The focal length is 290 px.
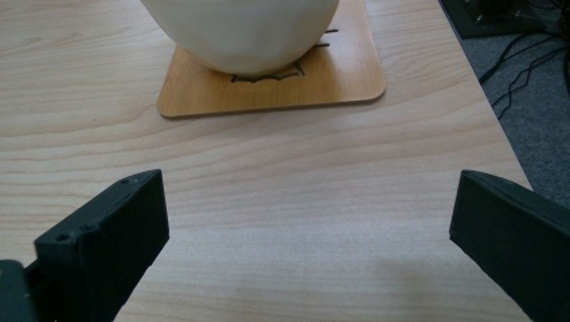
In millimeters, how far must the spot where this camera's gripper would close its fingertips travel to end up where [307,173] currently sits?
35

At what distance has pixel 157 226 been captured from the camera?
85mm

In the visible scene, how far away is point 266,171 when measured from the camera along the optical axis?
15.1 centimetres

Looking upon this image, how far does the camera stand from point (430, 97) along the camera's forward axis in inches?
6.42

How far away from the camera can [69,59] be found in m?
0.23

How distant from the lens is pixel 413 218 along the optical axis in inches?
5.02

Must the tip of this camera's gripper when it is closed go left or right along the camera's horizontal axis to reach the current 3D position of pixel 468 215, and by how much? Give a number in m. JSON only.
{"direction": "right", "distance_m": 0.043}

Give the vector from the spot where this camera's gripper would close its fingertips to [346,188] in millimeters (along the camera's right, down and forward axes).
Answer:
(21, 7, 27)

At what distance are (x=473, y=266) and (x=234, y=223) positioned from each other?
3.99 inches

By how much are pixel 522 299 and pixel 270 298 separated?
0.269 ft

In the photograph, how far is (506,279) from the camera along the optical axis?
7.1 centimetres

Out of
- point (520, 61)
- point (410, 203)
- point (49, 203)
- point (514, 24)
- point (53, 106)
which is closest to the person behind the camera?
point (410, 203)

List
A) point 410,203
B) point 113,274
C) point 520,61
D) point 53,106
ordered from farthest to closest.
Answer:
point 520,61, point 53,106, point 410,203, point 113,274

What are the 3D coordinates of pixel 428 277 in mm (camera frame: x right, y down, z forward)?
(56, 46, 114)

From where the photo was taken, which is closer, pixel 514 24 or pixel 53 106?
pixel 53 106

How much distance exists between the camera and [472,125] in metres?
0.15

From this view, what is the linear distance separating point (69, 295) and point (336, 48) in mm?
183

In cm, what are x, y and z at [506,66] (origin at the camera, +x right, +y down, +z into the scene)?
(81.2, -34.6, 106.1)

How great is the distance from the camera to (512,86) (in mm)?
1008

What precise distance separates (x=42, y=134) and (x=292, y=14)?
0.18 meters

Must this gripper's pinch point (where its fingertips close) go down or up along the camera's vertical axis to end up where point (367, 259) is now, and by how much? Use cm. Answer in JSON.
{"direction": "down", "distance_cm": 3.4}

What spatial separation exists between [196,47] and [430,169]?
0.13 metres

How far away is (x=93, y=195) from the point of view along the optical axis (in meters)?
0.16

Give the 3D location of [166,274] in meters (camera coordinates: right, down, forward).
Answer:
(-0.052, 0.050, 0.128)

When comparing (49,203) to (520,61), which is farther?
(520,61)

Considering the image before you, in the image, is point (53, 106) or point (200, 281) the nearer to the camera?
point (200, 281)

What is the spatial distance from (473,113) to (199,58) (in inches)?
5.97
